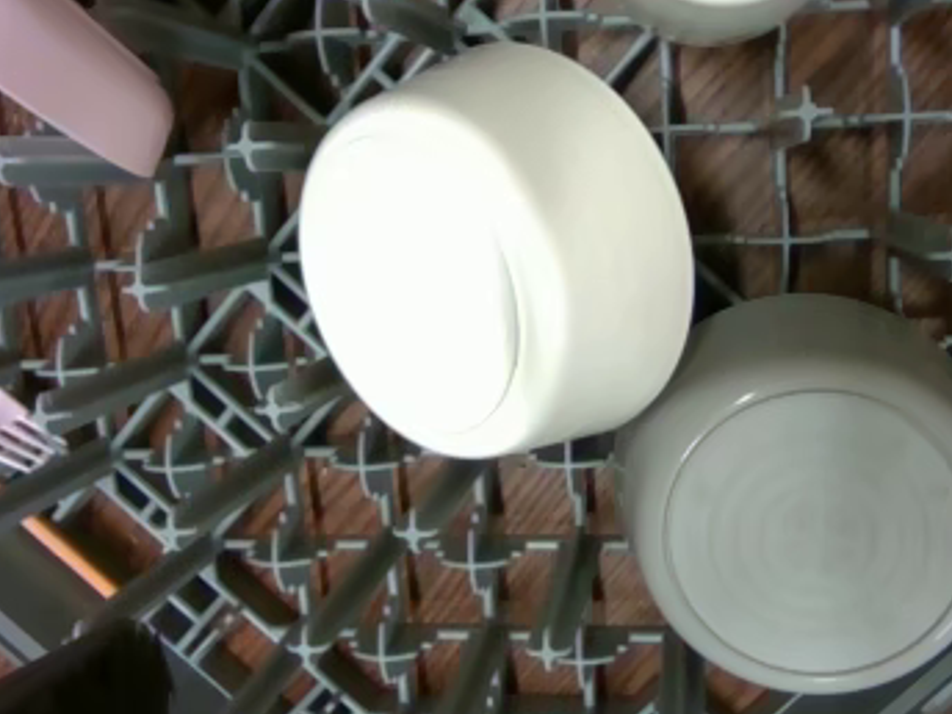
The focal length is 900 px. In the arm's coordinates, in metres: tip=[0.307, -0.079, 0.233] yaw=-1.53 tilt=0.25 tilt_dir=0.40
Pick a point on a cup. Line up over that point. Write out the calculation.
Cup: pixel (809, 496)
Spot straight below the gripper: (636, 365)
Gap right in the image ≈ 0.047 m
Gap up in the image ≈ -0.035 m
Image right, in the arm's axes = (cos(yaw), sin(yaw)) = (cos(-1.53), sin(-1.53)) = (0.041, -0.999)
Image up, in the arm's axes = (-sin(yaw), cos(yaw)) = (0.999, 0.041)
Move = gap right * image right + gap up * image up = 0.047 * (0.041, -0.999) + (-0.035) * (0.999, 0.041) = (-0.033, -0.048) m
New position = tip + move = (0.307, -0.079) + (-0.033, -0.048) = (0.274, -0.127) m
Distance to move = sqrt((-0.033)^2 + (-0.048)^2) = 0.058 m
Lined up before the move (within 0.02 m)? 0.058 >= 0.02, so no
